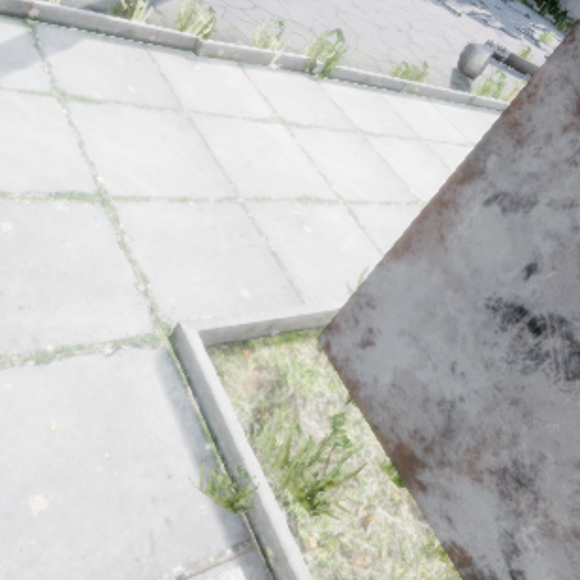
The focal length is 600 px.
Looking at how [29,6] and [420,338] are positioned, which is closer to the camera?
[420,338]

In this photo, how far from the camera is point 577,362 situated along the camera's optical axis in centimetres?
115

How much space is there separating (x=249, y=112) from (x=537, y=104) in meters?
4.14

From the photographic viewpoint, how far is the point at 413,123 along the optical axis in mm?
6725

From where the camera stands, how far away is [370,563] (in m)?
2.76

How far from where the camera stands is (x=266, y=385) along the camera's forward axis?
3.11 metres

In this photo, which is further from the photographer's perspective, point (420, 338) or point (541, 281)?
point (420, 338)

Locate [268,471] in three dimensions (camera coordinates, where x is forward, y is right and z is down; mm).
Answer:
(2791, -107, 788)

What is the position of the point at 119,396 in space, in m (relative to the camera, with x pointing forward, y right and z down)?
(2.65, -0.75, 0.45)

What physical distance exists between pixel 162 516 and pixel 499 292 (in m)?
1.72

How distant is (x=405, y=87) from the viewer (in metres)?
7.25

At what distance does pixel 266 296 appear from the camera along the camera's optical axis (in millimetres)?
3553

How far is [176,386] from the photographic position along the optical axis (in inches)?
111

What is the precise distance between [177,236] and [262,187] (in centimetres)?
102

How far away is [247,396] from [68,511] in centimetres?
101

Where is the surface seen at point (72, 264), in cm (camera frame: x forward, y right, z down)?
(298, -111, -14)

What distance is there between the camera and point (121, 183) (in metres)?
3.58

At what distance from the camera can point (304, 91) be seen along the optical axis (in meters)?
5.88

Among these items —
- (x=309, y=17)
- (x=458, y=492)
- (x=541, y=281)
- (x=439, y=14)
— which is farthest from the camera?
(x=439, y=14)

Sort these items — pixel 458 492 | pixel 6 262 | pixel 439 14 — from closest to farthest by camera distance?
pixel 458 492
pixel 6 262
pixel 439 14

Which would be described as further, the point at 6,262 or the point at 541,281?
the point at 6,262

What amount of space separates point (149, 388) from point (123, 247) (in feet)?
2.87

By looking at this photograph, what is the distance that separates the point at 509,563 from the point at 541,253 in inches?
24.4
